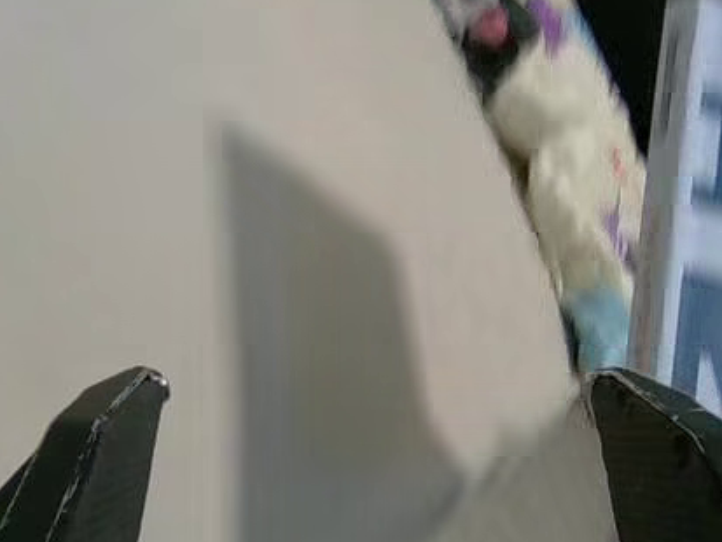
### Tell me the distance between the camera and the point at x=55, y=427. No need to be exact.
Close to 0.08 metres.

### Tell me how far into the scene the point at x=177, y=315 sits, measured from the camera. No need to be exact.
Estimated at 0.23 metres.

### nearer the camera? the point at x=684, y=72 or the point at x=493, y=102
I'd say the point at x=684, y=72.

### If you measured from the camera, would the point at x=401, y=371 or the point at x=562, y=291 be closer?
Going with the point at x=401, y=371.

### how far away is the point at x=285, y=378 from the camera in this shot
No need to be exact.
Its depth is about 0.26 metres.

